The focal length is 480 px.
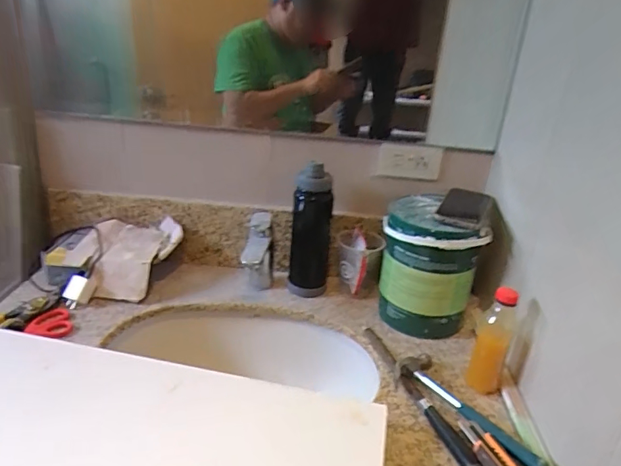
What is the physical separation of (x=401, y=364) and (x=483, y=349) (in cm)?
13.0

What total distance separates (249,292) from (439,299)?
0.373 metres

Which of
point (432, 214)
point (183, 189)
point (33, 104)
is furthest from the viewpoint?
point (183, 189)

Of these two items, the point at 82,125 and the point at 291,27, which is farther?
the point at 291,27

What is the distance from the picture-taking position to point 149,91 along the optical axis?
93.13 inches

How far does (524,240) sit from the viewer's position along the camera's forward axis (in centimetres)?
78.9

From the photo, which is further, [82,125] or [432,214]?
[82,125]

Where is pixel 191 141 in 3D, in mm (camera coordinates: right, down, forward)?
(-252, -194, 1012)

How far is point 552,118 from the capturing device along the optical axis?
0.709 meters

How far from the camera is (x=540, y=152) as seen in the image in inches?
29.54

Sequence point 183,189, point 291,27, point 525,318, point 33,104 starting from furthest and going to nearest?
point 291,27 > point 183,189 > point 33,104 > point 525,318

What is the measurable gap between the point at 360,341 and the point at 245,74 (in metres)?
1.158

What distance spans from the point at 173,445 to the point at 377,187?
59.7cm

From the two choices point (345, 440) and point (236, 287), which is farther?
point (236, 287)

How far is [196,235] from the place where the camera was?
1.036m

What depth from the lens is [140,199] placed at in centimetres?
102.7

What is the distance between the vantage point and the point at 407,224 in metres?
0.814

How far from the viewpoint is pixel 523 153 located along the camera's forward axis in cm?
81.3

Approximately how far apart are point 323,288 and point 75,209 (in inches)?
22.16

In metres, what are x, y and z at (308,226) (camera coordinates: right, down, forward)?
(-0.005, -0.014, 0.965)

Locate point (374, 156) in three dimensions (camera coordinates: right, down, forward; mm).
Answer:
(127, -152, 950)

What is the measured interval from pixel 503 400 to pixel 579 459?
14.5 cm

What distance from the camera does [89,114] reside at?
986 mm
